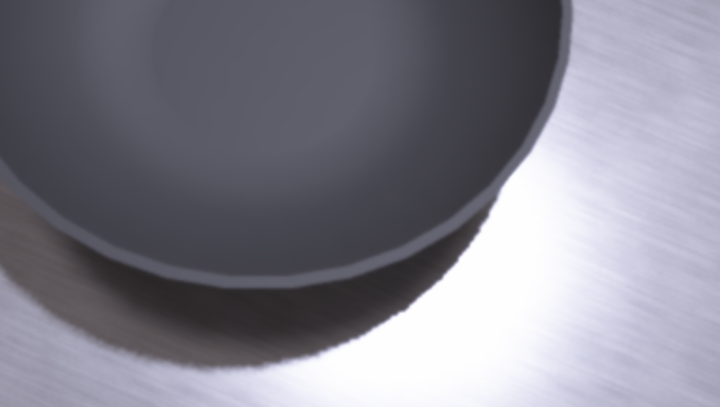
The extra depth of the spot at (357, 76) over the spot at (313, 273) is 61 millimetres.
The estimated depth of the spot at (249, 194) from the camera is 251 millimetres.
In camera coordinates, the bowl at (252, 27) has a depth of 271 millimetres.
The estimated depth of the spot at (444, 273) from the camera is 253 millimetres.
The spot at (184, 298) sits 244 millimetres from the camera.
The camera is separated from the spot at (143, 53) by 264 millimetres.
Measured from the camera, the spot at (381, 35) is 274 millimetres away.
